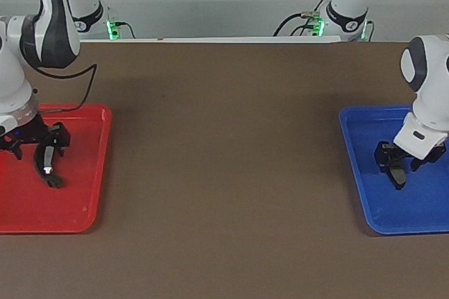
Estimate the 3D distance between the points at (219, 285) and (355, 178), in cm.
38.8
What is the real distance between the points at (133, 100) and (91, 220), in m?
0.336
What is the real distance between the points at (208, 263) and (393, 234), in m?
0.397
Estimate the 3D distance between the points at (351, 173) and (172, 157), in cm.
41.9
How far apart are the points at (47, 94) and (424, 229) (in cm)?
96.4
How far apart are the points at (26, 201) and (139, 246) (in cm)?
27.8
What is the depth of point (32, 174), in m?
0.978
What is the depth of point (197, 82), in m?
1.149
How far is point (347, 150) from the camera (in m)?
1.022
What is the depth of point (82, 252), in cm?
88.0
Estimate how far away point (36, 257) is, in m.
0.871
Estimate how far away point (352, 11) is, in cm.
127.6
